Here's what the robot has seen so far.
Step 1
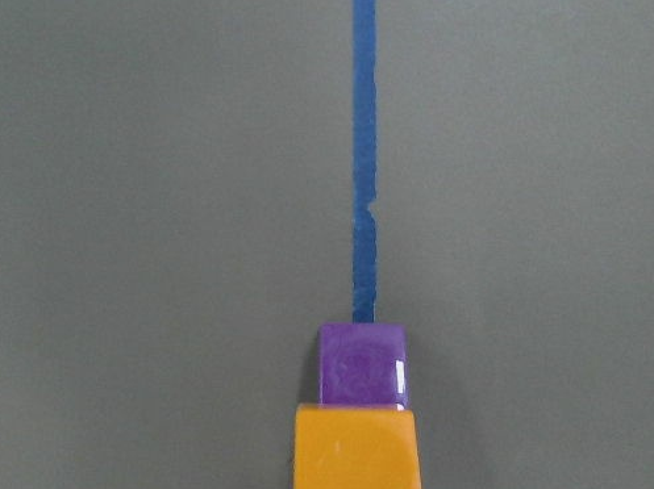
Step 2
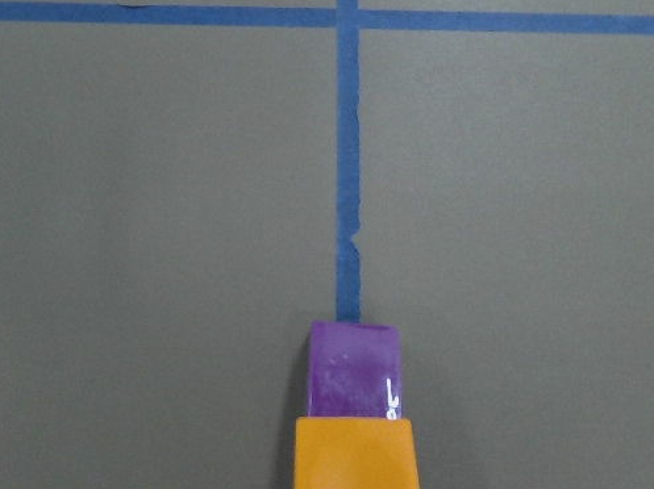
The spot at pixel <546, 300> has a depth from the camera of 0.25 m.
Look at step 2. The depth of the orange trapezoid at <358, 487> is 0.16 m.
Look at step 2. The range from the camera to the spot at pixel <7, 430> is 0.22 m.
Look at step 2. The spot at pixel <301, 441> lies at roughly 0.17 m from the camera.
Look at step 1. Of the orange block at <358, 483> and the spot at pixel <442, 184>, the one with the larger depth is the spot at pixel <442, 184>.
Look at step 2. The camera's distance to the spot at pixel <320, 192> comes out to 0.25 m.
